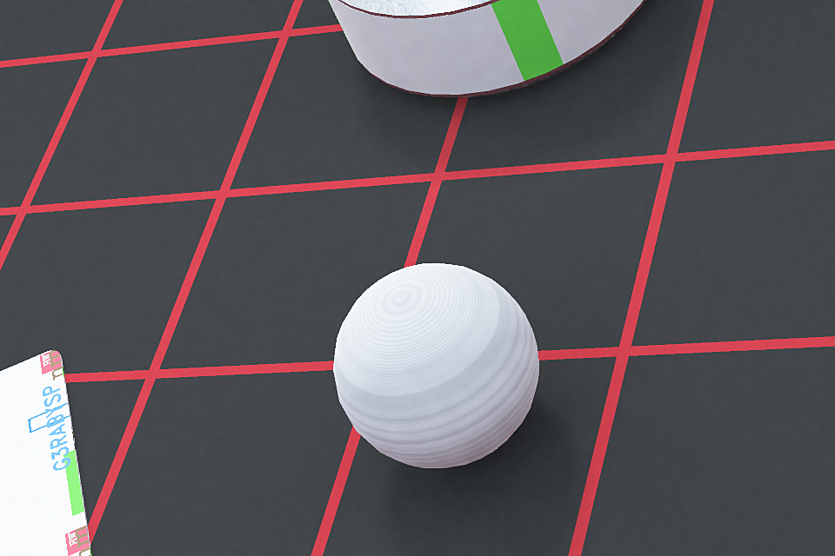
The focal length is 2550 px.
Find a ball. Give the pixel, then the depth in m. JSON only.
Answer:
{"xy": [436, 366], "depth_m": 0.511}

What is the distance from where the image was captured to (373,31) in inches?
24.19

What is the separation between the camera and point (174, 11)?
0.692 m

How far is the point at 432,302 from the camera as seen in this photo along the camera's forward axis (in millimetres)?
516

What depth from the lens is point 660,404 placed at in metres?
0.533

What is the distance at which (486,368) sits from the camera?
0.514 metres

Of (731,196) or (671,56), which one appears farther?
(671,56)

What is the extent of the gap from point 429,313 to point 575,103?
4.37 inches

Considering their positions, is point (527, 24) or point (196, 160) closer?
point (527, 24)

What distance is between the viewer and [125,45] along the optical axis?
689 mm

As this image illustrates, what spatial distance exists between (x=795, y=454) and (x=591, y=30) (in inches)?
5.53

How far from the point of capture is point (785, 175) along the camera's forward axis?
56.6cm

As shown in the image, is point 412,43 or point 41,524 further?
point 412,43

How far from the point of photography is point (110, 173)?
2.140 feet

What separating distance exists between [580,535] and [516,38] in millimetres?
140

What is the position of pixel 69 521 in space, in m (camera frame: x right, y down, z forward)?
(-0.078, 0.054, 0.569)

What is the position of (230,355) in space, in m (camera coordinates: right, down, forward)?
(-0.043, 0.018, 0.589)
